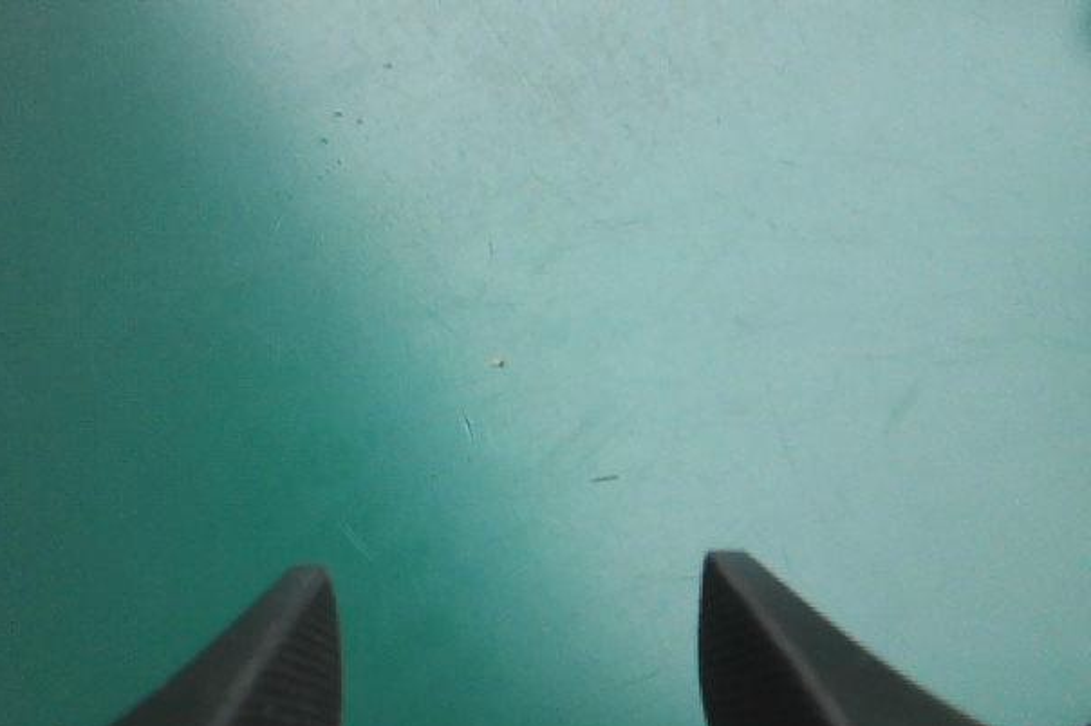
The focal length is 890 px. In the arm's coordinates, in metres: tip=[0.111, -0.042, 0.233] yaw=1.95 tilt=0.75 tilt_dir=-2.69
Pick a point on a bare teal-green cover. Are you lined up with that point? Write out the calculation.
Bare teal-green cover: at (658, 271)
Spot straight below the gripper: (556, 697)
Error right in the image ≈ 0.044 m
Error up in the image ≈ 0.144 m
Image right, in the arm's axes = (cos(yaw), sin(yaw)) = (cos(1.95), sin(1.95)) = (-0.370, 0.929)
Image up, in the arm's axes = (-sin(yaw), cos(yaw)) = (-0.929, -0.370)
Move = error right · image right + error up · image up = 0.044 · (-0.370, 0.929) + 0.144 · (-0.929, -0.370) = (-0.150, -0.012) m
Target = tip + move = (0.111, -0.042) + (-0.150, -0.012) = (-0.039, -0.054) m
Length of the move = √((-0.150)² + (-0.012)²) = 0.150 m
Lined up (within 0.02 m)? 0.150 ≥ 0.02, so no
